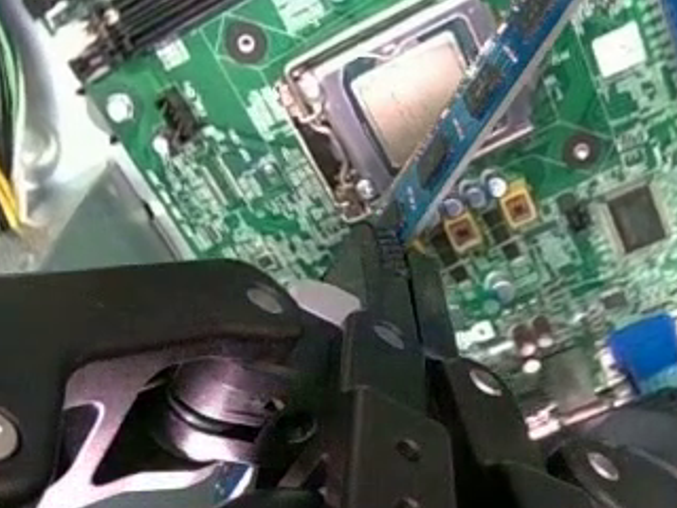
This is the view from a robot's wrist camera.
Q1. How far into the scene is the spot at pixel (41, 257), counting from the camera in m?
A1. 0.212

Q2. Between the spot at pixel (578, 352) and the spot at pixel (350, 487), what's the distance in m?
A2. 0.225

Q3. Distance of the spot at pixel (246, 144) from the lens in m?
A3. 0.262

